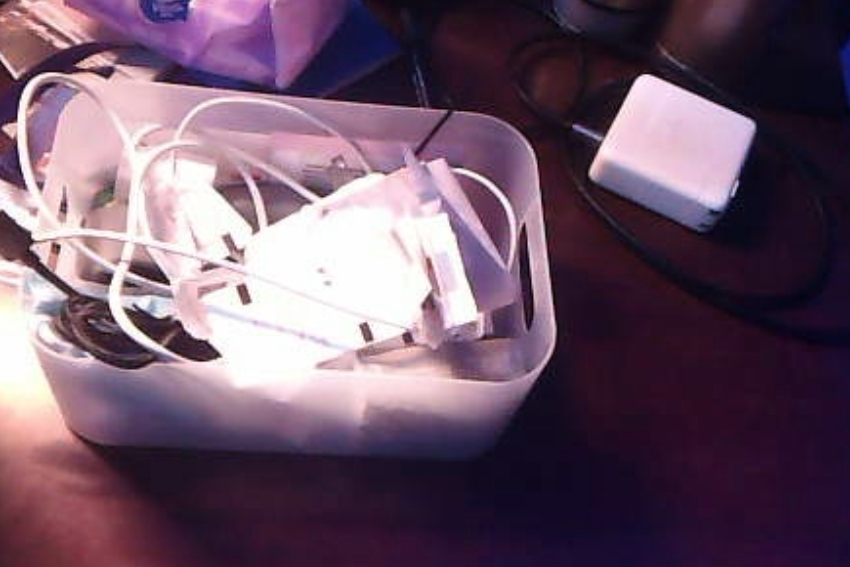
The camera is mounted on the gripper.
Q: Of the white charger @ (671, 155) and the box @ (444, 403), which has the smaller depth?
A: The box
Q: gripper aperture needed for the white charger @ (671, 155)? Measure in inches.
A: Approx. 3.1 in
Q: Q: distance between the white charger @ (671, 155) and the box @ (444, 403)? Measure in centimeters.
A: Approx. 24.1 cm
